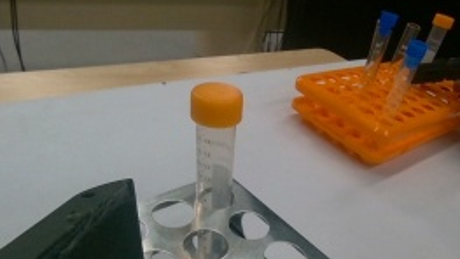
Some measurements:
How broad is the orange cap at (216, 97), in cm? Best guess: 2.0 centimetres.
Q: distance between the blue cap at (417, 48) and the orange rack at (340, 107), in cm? About 9.1 centimetres apart.
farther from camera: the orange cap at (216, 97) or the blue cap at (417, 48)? The blue cap is further.
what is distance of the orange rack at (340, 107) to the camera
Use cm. The orange rack at (340, 107) sits about 37.3 centimetres away.
